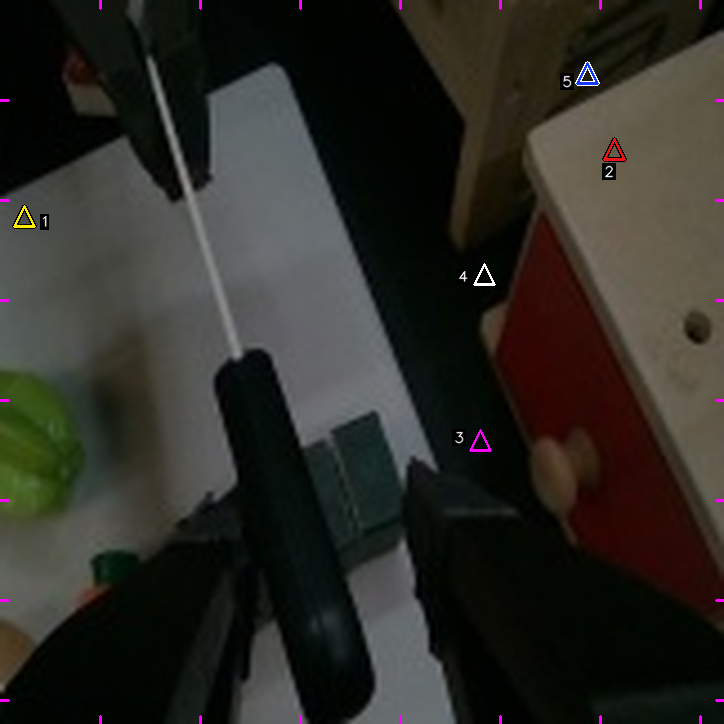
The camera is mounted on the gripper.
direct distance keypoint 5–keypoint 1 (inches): 11.4
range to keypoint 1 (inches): 14.8
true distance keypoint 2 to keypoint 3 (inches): 4.7
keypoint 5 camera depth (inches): 12.4
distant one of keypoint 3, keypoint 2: keypoint 3
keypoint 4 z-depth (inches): 14.4
